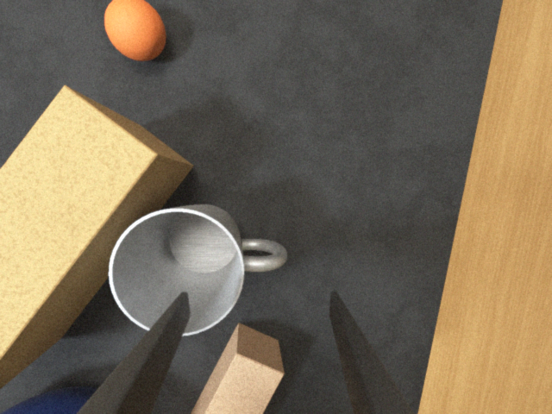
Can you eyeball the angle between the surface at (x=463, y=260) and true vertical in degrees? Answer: 90
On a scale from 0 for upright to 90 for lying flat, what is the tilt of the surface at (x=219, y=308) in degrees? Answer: 2
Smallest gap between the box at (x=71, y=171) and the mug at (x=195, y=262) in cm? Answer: 1.0
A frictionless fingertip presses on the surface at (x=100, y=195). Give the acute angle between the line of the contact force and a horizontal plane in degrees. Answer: 90
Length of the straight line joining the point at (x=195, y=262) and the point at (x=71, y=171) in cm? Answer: 13.5
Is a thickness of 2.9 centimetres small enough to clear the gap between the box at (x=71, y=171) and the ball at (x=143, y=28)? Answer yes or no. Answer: Yes
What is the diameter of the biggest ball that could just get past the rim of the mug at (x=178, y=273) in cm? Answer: 7.4
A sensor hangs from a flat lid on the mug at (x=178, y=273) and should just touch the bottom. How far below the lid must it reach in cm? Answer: 9.6
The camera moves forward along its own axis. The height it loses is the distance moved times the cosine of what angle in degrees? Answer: 8
